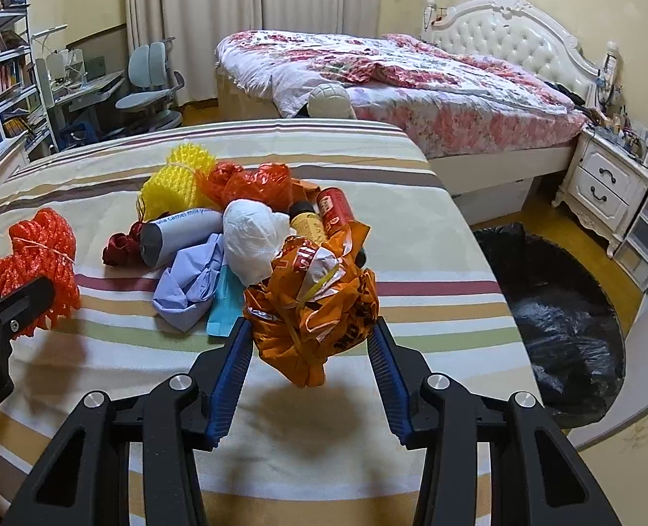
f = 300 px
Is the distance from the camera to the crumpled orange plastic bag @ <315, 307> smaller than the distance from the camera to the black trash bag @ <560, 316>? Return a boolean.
True
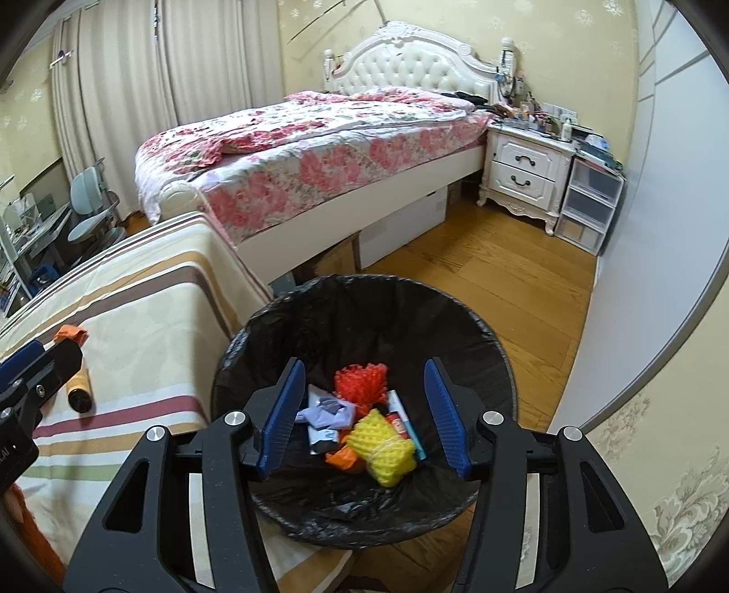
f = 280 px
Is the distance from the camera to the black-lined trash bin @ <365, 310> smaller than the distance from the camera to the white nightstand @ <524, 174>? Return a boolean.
True
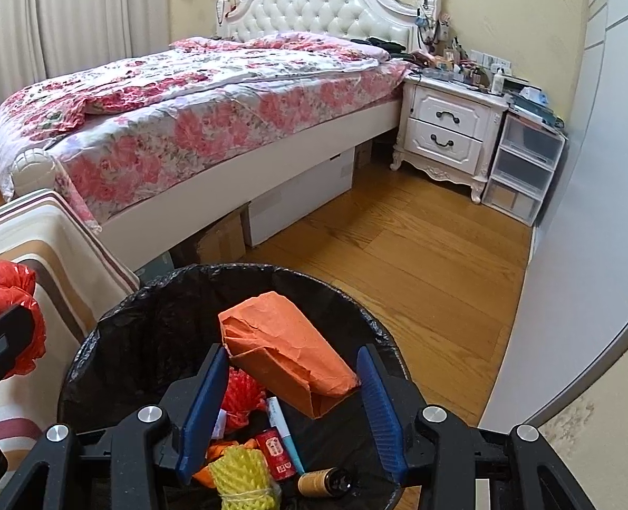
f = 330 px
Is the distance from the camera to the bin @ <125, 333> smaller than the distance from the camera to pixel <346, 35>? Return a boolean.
True
